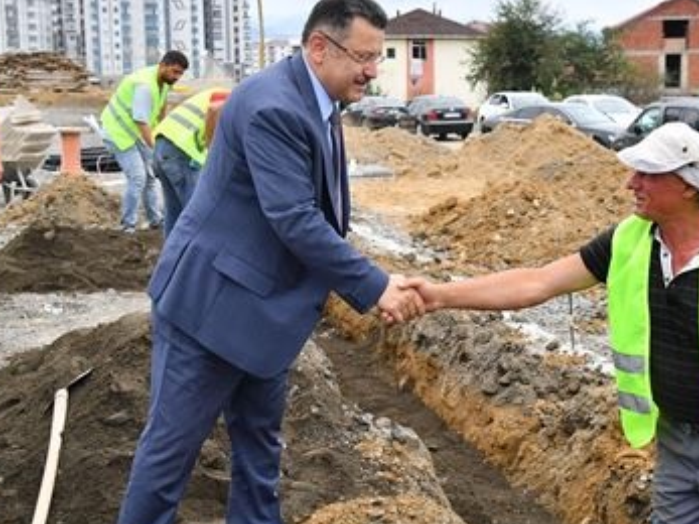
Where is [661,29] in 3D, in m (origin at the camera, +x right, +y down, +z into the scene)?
(19.70, -14.71, 71.04)

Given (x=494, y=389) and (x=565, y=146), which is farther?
(x=565, y=146)

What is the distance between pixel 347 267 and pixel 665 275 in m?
1.00

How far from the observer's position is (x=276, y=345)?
3.64 metres

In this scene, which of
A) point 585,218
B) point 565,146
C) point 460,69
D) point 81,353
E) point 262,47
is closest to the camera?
point 81,353

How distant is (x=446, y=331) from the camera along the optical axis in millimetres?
8435

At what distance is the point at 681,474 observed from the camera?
11.5 feet

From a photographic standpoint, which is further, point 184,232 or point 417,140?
point 417,140

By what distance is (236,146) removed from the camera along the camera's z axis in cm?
367

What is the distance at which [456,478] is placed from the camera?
6.55m

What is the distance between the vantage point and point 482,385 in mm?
7447

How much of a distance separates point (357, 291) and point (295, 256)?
0.80 ft

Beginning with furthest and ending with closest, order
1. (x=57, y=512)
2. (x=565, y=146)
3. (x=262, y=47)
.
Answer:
(x=262, y=47) > (x=565, y=146) > (x=57, y=512)

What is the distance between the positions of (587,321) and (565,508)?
409 cm

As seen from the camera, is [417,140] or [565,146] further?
[417,140]

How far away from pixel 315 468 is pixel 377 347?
3954mm

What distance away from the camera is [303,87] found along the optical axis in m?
3.70

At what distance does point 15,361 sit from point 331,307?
3241 millimetres

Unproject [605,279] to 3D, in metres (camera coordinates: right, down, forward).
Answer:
(0.86, 0.06, 3.80)

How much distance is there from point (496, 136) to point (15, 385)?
735 inches

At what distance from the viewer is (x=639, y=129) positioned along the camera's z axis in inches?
893

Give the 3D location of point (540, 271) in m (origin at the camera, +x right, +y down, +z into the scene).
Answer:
(0.66, 0.03, 3.96)

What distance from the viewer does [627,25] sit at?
70.4 meters
